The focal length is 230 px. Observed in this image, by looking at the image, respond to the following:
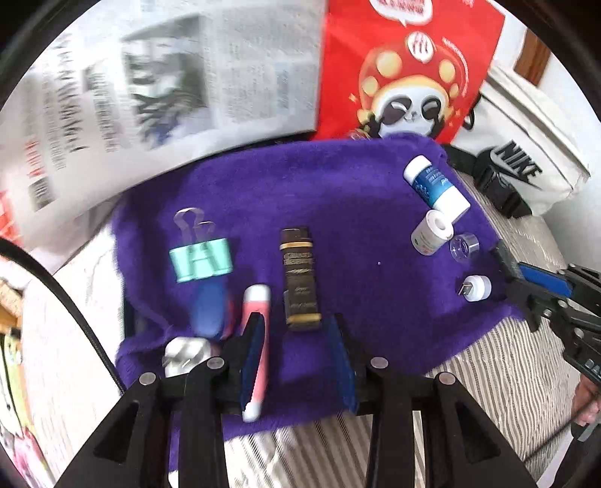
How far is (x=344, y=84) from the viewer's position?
0.531 ft

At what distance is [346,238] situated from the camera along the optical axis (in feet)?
0.624

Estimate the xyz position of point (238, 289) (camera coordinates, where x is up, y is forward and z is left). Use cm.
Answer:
(-2.1, 16.6, 4.3)

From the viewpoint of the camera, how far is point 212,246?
15.9cm

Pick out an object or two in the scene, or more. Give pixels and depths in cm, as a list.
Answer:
- green binder clip [200, 260]: 16.0 cm

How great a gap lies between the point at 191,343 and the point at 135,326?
47 millimetres

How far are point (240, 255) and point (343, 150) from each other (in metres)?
0.141

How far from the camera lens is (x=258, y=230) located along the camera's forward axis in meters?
0.188

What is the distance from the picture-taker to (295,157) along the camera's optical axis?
20.0 centimetres

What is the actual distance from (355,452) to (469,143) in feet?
1.314

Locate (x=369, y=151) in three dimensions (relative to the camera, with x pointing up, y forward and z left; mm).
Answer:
(113, 213, -75)

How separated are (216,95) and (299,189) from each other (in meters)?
0.115

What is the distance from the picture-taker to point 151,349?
0.121 meters

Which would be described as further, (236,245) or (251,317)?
(236,245)

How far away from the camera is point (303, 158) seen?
202mm

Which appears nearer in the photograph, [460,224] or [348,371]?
[348,371]

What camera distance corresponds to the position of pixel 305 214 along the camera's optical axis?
19.8 centimetres

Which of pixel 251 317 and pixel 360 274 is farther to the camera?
pixel 360 274
